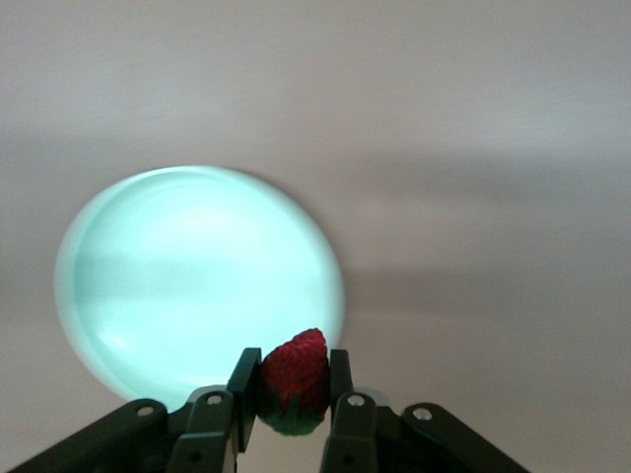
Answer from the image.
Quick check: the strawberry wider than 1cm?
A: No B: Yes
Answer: B
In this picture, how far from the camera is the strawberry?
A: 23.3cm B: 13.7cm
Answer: B
